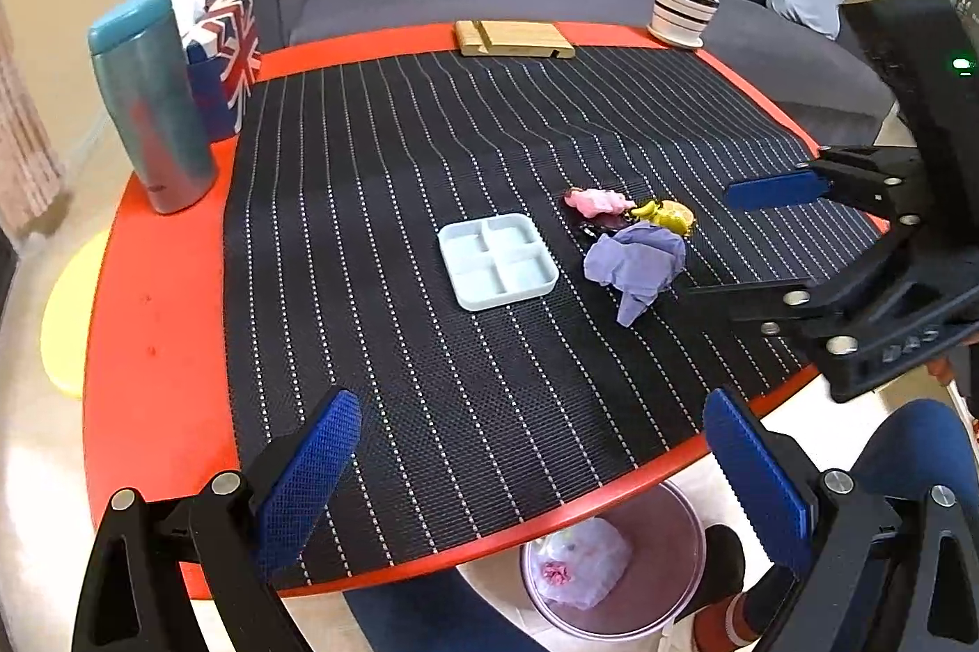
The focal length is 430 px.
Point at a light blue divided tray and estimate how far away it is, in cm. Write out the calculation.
Position in the image: (498, 260)
Edge pixels: (448, 272), (547, 247)
Apparent span = sqrt((547 - 448)^2 + (272 - 247)^2) = 102 px
Actual span ≈ 5.9 cm
Distance = focal length * actual span / apparent span = 430 * 5.9 / 102 = 24.9 cm
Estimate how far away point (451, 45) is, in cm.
42.8
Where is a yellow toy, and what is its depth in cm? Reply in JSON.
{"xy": [667, 215], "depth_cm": 26.1}
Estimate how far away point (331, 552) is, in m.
0.14
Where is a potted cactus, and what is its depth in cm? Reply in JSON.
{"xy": [688, 3], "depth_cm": 47.4}
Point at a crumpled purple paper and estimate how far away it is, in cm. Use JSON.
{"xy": [636, 264], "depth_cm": 21.6}
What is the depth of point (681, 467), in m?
0.19
